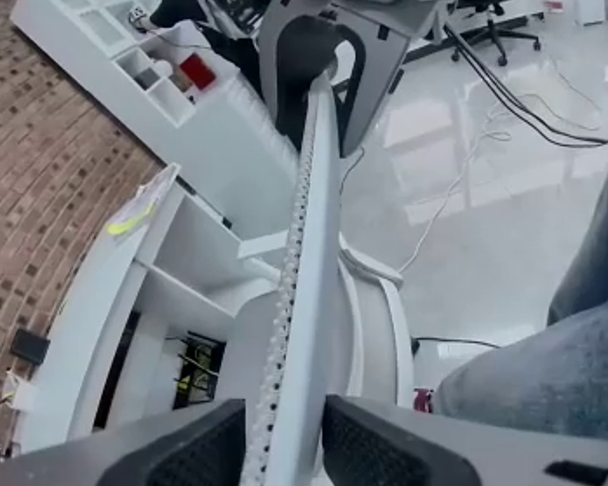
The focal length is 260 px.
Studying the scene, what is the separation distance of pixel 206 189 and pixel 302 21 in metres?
1.582

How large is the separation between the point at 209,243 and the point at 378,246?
72.0 cm

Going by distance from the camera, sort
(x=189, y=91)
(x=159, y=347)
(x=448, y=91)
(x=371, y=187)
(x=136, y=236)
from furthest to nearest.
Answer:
(x=189, y=91)
(x=448, y=91)
(x=371, y=187)
(x=159, y=347)
(x=136, y=236)

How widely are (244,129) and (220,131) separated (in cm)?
13.3

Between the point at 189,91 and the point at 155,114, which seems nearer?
the point at 155,114

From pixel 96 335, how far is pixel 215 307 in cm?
41.9

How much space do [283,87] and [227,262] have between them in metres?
1.057

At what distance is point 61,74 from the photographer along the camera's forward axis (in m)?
0.927

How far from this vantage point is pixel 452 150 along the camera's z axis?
122.2 cm

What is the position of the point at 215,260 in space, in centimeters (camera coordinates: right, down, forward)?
(-40.7, 7.8, 115.4)

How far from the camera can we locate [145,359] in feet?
3.059

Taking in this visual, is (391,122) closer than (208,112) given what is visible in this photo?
No

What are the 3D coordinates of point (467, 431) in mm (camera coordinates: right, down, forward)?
(48, 53, 59)

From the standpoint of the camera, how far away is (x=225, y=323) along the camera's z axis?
0.970m

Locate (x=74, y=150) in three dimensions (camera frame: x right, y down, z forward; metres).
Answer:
(-1.093, -0.471, 0.963)

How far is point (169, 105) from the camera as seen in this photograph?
1.273 m

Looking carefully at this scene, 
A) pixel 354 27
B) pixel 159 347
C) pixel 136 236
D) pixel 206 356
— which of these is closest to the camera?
pixel 354 27

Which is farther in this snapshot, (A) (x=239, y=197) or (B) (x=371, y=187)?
(A) (x=239, y=197)

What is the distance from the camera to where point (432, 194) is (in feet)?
3.728

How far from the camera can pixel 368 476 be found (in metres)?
0.068

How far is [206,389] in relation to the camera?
1059mm

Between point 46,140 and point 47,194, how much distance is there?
278 mm

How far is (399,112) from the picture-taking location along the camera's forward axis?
5.353 feet
